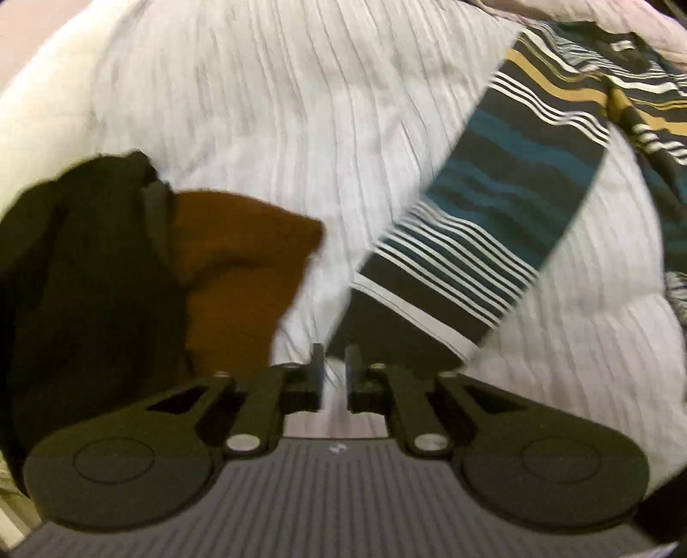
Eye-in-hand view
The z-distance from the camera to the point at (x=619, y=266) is 22.6 cm.
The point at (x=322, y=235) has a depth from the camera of 27.0 cm.
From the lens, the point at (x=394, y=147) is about 27.6 cm away.
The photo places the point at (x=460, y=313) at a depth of 23.8 cm.
